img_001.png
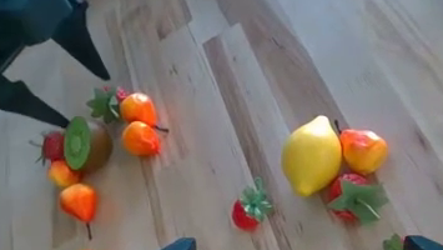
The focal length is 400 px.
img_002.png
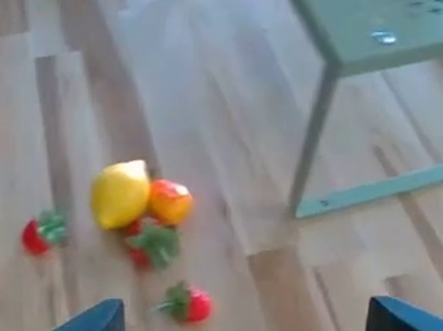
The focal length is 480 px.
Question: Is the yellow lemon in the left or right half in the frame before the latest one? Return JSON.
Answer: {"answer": "right"}

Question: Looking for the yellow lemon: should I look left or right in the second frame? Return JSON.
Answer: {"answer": "left"}

